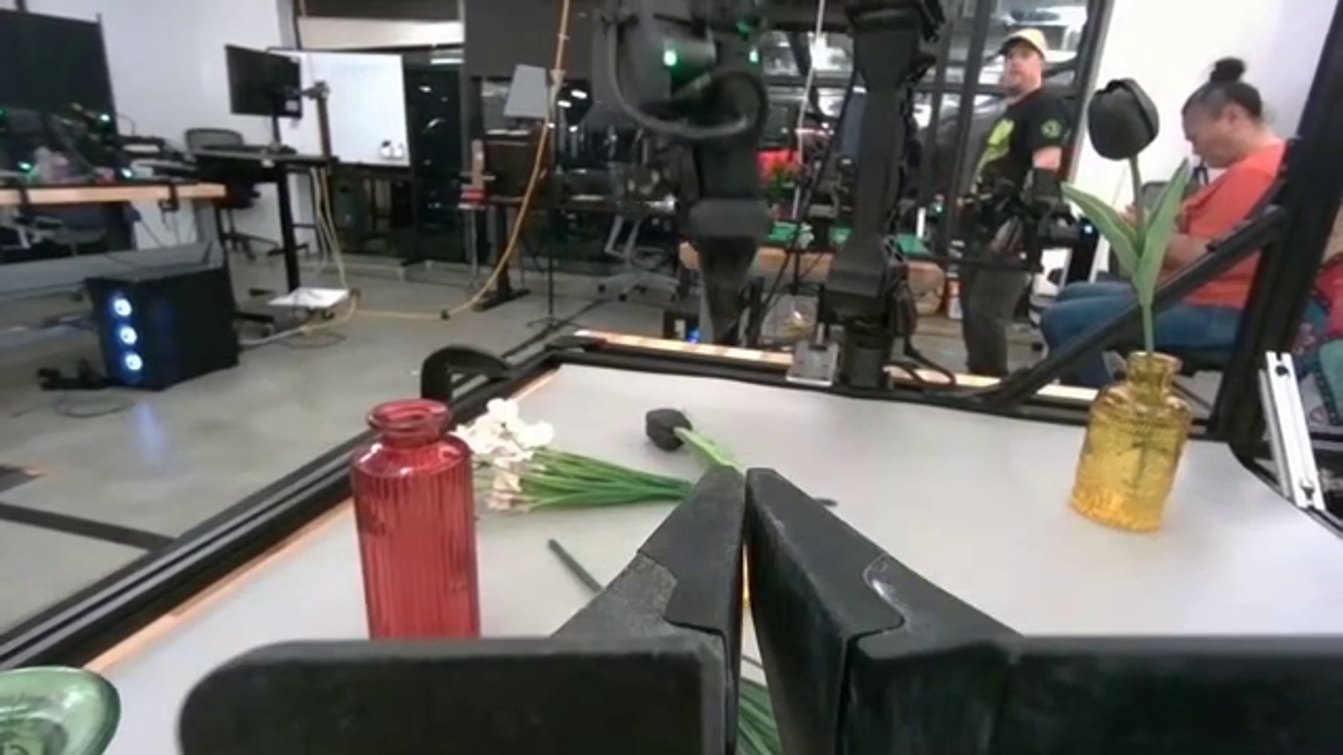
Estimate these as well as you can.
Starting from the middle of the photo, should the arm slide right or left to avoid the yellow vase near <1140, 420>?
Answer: Left.
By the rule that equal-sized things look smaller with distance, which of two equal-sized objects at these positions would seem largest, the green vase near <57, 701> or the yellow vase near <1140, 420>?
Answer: The green vase.
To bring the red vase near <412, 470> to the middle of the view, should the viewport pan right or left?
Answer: Left.
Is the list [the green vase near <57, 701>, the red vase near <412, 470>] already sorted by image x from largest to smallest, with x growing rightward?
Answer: No.
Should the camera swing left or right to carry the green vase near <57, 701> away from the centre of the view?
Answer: Right.
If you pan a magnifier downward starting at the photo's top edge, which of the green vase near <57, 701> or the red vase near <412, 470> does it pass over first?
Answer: The red vase.
